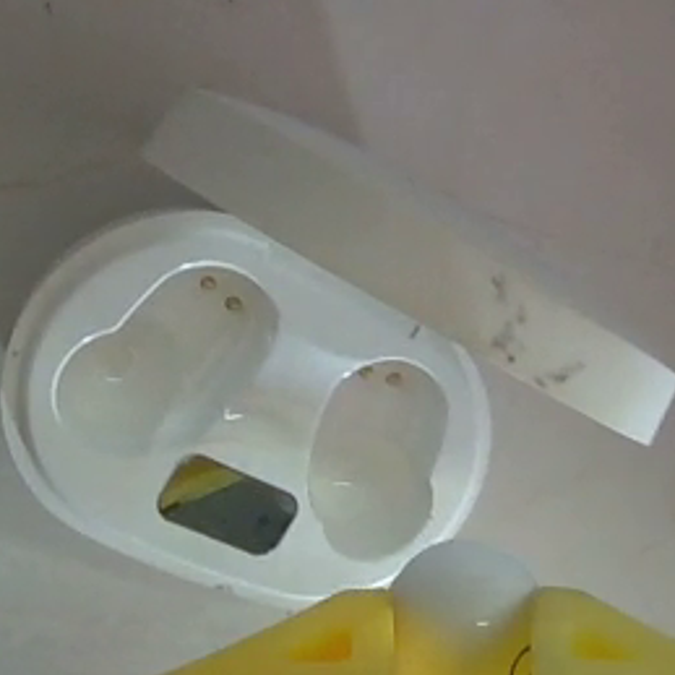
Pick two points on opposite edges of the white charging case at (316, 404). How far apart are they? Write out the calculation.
True size ≈ 5.6 cm
Edge pixels: (94, 238), (466, 517)
Apparent size = √((466 - 94)² + (517 - 238)²) = 465 px
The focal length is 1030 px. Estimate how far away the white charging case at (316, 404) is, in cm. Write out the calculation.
Distance = focal length · true size / apparent size = 1030 · 5.6 / 465 = 12.4 cm
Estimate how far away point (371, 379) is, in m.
0.120
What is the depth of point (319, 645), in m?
0.081
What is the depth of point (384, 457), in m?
0.122
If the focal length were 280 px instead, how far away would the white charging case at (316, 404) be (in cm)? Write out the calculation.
Distance = focal length · true size / apparent size = 280 · 5.6 / 465 = 3.4 cm
